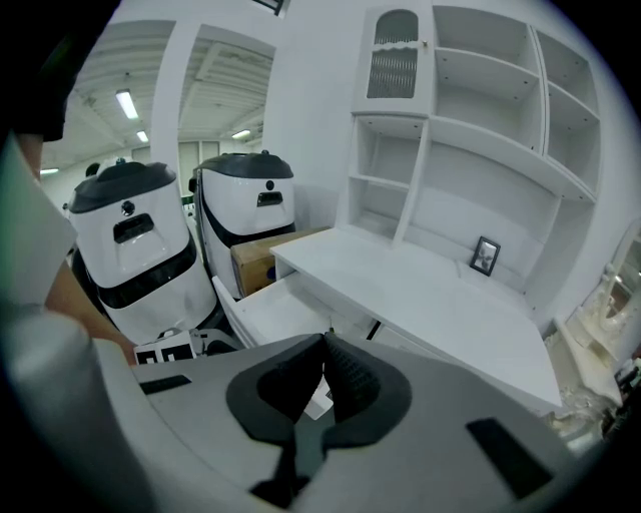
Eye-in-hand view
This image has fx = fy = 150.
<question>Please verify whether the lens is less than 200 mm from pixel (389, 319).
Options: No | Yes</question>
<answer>No</answer>
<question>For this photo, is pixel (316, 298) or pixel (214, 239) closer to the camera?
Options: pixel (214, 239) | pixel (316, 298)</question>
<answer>pixel (316, 298)</answer>
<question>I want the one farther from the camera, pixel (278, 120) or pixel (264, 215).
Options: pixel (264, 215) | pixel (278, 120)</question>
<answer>pixel (278, 120)</answer>
